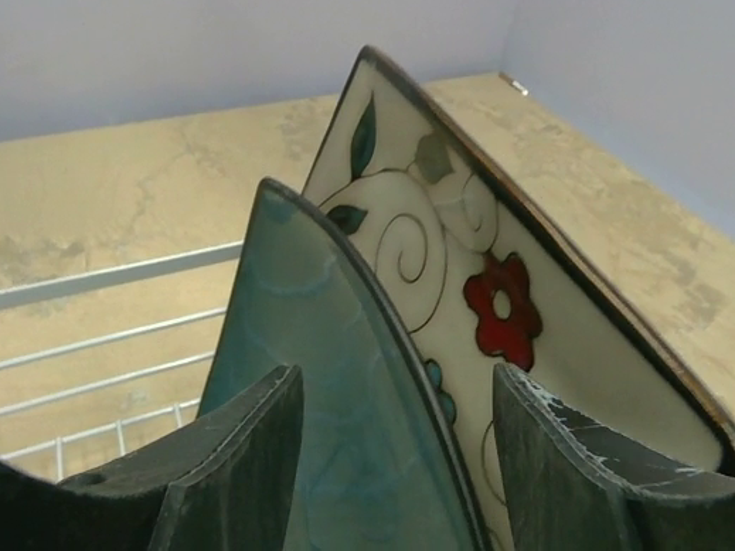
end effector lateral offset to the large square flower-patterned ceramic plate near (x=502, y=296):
Right 3.2 centimeters.
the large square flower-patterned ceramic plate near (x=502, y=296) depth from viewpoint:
18.8 centimeters.
